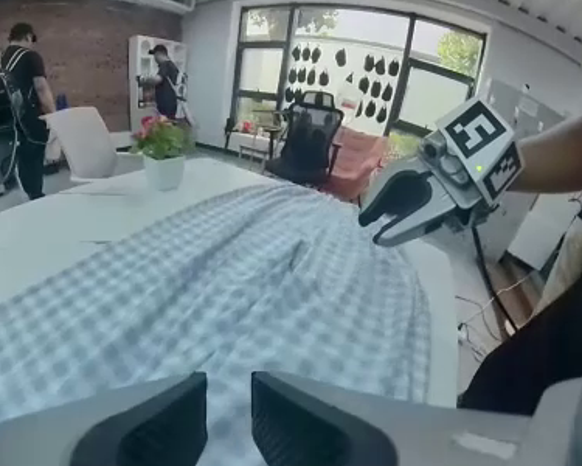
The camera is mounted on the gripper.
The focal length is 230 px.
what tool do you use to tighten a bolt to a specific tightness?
A torque wrench
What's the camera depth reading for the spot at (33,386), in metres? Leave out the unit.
0.083
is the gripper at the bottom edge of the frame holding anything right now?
No, its jaws are open with nothing held between them.
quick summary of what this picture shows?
A wrist-level view of a blue and white cloth on a white table, with a second gripper at the right and people, chairs and windows in the background.
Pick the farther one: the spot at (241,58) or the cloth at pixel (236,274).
spot at (241,58)
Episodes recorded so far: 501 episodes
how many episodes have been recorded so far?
501 episodes have been recorded so far.
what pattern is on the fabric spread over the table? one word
Checkered
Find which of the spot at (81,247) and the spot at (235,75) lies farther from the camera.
spot at (235,75)
